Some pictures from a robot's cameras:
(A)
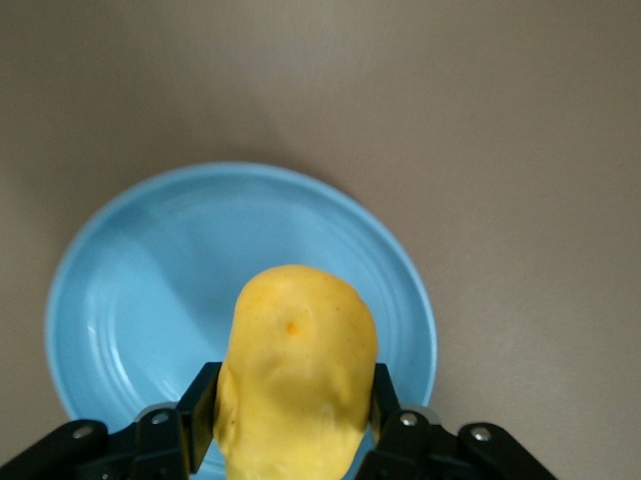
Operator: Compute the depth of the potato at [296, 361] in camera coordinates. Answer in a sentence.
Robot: From the viewpoint of this photo, the potato at [296, 361] is 125 mm away.
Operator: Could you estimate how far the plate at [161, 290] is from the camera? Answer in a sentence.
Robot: The depth at the plate at [161, 290] is 208 mm.
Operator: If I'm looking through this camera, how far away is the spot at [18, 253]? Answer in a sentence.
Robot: The range from the camera to the spot at [18, 253] is 211 mm.
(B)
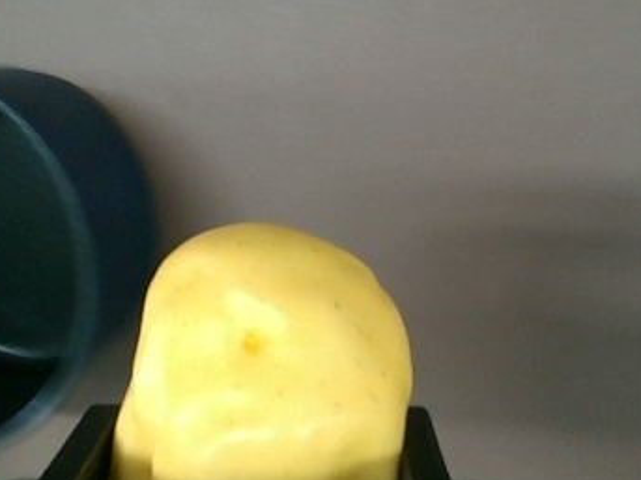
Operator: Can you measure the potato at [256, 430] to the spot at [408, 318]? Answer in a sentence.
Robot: Measured in 3D, the distance from the potato at [256, 430] to the spot at [408, 318] is 229 mm.
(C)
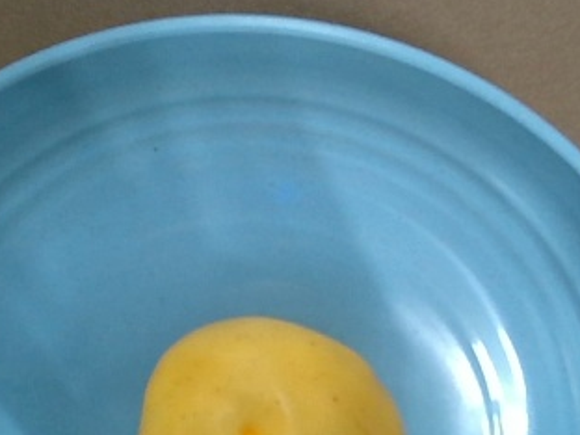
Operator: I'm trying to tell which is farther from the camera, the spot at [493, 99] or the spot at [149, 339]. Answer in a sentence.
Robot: Between the spot at [493, 99] and the spot at [149, 339], the one lying at greater depth is the spot at [149, 339].
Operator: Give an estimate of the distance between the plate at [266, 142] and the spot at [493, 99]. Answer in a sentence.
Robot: The spot at [493, 99] lies at a distance from the plate at [266, 142] of about 47 mm.
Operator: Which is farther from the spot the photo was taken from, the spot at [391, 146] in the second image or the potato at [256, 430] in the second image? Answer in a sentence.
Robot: Between the spot at [391, 146] in the second image and the potato at [256, 430] in the second image, the more distant from the lens is the spot at [391, 146] in the second image.
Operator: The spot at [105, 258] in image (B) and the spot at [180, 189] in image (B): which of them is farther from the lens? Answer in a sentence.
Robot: Of the spot at [105, 258] in image (B) and the spot at [180, 189] in image (B), the more distant from the viewpoint is the spot at [180, 189] in image (B).
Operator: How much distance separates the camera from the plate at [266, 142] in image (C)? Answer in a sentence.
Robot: The distance between the camera and the plate at [266, 142] in image (C) comes out to 154 mm.
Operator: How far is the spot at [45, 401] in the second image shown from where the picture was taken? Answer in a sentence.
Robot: The z-distance from the camera to the spot at [45, 401] in the second image shown is 301 mm.
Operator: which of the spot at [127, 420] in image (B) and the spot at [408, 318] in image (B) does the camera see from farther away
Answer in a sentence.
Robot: Comparing the spot at [127, 420] in image (B) with the spot at [408, 318] in image (B), the object at greater depth is the spot at [408, 318] in image (B).
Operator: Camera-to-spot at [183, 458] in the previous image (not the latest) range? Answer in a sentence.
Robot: The camera sees the spot at [183, 458] in the previous image (not the latest) at a depth of 130 mm.
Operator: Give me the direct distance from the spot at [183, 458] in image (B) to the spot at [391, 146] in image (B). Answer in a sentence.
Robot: The 3D distance between the spot at [183, 458] in image (B) and the spot at [391, 146] in image (B) comes to 227 mm.
